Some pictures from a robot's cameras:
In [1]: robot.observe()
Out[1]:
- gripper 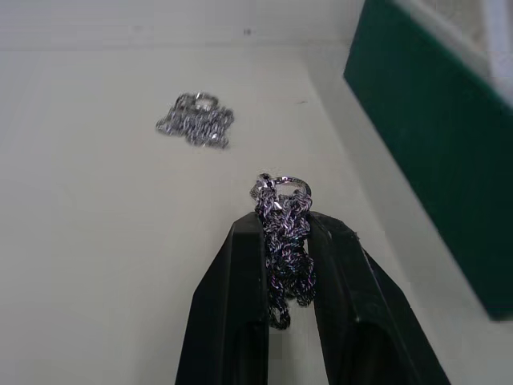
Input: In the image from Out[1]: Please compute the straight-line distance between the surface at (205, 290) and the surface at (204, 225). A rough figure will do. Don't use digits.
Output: seven centimetres
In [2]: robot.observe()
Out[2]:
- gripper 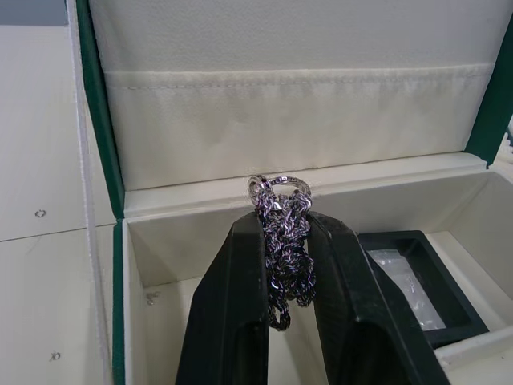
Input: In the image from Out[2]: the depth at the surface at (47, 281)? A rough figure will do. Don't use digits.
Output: eighteen centimetres
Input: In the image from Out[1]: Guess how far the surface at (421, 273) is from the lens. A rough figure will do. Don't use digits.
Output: thirteen centimetres
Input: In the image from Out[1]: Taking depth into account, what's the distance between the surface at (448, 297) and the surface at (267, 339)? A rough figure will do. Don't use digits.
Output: ten centimetres
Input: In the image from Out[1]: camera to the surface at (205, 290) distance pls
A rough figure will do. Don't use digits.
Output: seven centimetres
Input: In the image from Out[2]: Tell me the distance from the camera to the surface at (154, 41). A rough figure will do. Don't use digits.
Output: thirteen centimetres
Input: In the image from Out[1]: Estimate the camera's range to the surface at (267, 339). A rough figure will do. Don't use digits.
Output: six centimetres
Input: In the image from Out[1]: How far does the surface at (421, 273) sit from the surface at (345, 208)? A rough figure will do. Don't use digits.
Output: four centimetres
